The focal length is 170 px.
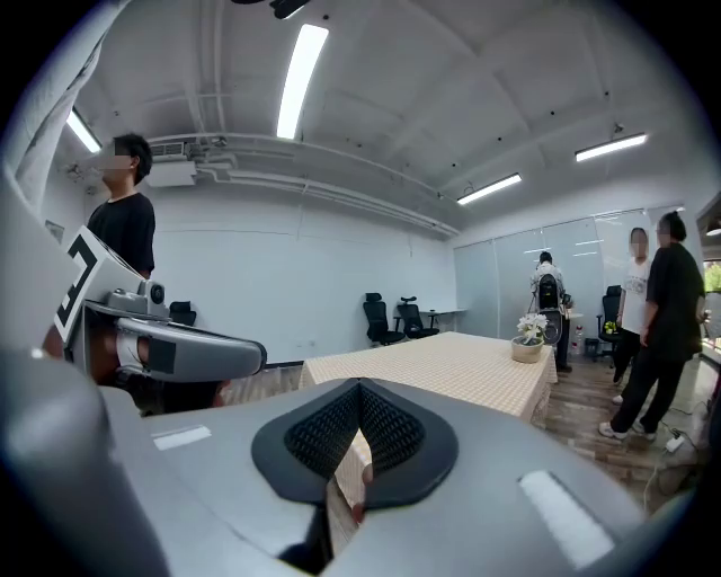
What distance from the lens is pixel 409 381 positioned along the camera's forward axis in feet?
1.930

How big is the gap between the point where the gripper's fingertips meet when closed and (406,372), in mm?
665

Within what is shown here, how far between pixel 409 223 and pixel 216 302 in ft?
13.334

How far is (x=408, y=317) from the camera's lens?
3.197 meters

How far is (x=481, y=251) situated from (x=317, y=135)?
13.657 ft

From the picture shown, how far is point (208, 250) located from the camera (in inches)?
78.35

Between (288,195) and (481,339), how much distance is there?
326.9cm

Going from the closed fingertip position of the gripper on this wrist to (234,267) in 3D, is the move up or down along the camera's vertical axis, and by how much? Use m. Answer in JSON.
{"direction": "up", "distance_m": 0.367}

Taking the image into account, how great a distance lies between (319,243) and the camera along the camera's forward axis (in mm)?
2781

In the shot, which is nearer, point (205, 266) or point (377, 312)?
point (205, 266)

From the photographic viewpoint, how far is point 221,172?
169.6 cm

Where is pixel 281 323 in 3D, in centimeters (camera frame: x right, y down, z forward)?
(-120.6, 53.2, 241.5)

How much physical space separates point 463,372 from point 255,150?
10.732ft

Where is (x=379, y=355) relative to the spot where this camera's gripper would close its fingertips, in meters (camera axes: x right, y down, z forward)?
(0.108, 0.312, 0.784)

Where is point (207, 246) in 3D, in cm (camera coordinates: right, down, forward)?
(-226.9, -63.6, 198.3)

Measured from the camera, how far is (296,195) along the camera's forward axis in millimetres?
2651

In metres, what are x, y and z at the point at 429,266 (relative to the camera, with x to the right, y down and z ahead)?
(1.685, -0.547, 3.951)

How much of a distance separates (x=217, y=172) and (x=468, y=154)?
4.251m

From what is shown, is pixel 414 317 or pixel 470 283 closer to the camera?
pixel 414 317

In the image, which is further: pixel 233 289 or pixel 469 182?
pixel 469 182

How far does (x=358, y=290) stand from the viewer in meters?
3.045

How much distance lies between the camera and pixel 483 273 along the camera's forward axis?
3421mm

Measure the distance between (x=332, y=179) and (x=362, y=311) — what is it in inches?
97.67

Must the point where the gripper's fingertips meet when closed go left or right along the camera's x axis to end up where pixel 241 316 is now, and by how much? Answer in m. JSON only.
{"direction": "left", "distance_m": 1.724}

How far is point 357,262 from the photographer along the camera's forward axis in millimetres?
3076

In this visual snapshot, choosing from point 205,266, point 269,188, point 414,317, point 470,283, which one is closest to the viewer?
point 205,266

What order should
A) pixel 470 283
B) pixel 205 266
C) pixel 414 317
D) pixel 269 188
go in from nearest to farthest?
pixel 205 266, pixel 269 188, pixel 414 317, pixel 470 283
